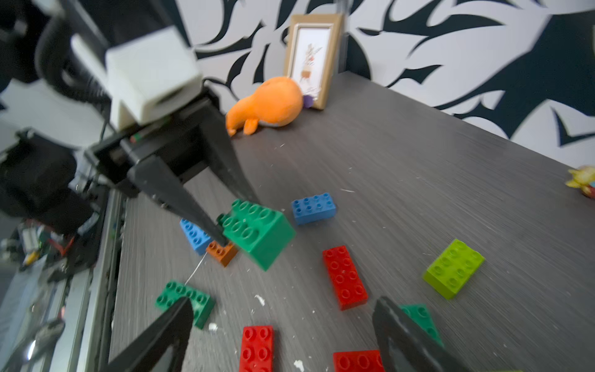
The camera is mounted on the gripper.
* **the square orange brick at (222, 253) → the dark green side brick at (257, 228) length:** 6.8 inches
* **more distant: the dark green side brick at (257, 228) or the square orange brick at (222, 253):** The square orange brick
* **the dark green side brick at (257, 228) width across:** 1.2 inches
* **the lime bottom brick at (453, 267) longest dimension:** 2.6 inches
